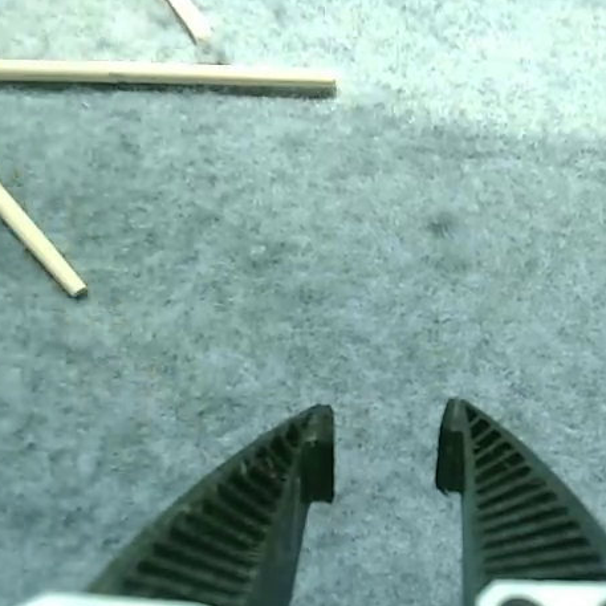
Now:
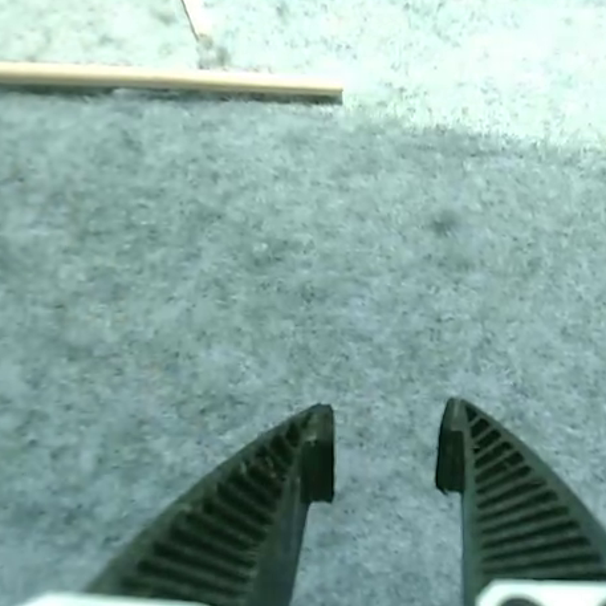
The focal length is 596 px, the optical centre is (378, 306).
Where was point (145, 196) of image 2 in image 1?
[143, 200]
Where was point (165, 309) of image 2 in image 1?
[163, 312]
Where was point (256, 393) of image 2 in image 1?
[254, 395]
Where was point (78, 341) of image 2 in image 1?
[77, 344]
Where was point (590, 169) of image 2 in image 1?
[588, 169]
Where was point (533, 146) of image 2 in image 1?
[531, 147]
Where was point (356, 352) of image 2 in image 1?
[354, 353]
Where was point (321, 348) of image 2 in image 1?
[319, 349]
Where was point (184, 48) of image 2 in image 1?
[182, 52]
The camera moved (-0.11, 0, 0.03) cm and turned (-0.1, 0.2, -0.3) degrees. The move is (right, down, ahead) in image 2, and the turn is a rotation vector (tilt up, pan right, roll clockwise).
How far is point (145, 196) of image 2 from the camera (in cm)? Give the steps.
Same point in image 1: (143, 200)
Lens distortion: small
Without the rotation = (143, 200) rotated by (0.1, -0.2, 0.3) degrees = (141, 198)
Parallax in x = 141 - 145 = -4 px, too small to triangulate
Estimated depth: about 17.7 cm
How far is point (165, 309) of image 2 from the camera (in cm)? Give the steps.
Same point in image 1: (163, 312)
Lens distortion: small
Without the rotation = (163, 312) rotated by (0.1, -0.2, 0.3) degrees = (161, 310)
Parallax in x = 161 - 165 = -4 px, too small to triangulate
Estimated depth: about 16.8 cm
